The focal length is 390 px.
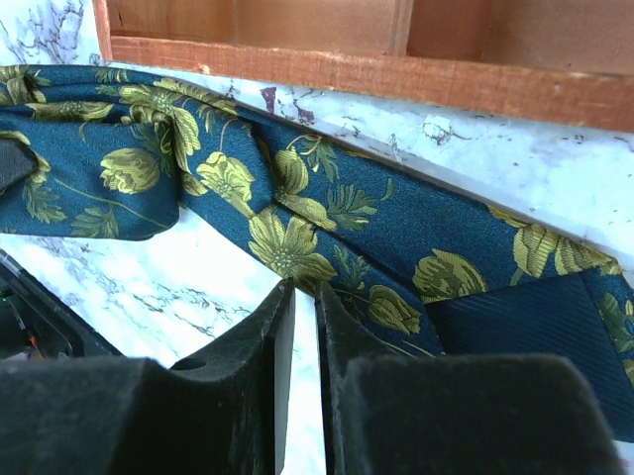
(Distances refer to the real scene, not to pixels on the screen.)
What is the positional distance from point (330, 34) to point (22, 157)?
130 millimetres

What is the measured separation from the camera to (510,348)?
0.108 m

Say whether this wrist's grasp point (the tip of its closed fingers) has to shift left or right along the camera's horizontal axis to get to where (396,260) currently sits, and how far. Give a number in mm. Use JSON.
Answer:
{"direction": "right", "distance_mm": 29}

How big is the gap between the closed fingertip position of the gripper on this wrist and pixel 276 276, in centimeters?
2.2

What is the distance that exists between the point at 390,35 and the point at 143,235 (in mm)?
130

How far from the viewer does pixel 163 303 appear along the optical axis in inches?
8.98

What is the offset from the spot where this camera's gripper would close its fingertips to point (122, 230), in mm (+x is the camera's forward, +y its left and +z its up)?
(17, 79, 24)

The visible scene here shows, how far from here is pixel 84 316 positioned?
30.6 cm

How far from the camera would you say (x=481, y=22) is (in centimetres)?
9.3

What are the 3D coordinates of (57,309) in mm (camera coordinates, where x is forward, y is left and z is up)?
(331, 226, -59)

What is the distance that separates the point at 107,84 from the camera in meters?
0.160

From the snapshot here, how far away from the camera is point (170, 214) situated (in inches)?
6.59

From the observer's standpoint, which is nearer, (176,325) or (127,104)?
(127,104)

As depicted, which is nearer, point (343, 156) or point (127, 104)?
point (343, 156)

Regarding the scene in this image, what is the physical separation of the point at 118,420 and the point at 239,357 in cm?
4.8

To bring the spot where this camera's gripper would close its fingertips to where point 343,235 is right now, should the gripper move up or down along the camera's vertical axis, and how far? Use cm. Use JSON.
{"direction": "up", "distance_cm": 2.1}

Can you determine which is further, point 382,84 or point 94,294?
point 94,294

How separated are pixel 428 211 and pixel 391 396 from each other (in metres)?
0.083

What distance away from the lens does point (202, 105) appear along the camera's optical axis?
0.456 feet

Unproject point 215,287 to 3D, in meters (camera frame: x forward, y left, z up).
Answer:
(0.194, 0.052, -0.024)

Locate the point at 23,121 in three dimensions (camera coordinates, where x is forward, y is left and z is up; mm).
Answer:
(147, 114, 46)

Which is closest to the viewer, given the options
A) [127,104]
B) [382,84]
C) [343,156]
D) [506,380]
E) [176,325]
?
[506,380]

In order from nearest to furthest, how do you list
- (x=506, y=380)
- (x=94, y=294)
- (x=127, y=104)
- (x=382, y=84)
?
1. (x=506, y=380)
2. (x=382, y=84)
3. (x=127, y=104)
4. (x=94, y=294)

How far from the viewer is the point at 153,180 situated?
153 millimetres

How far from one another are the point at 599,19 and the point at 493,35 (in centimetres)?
2.1

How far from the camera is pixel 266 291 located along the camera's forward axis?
17.3 centimetres

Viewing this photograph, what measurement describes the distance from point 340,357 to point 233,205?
3.38 inches
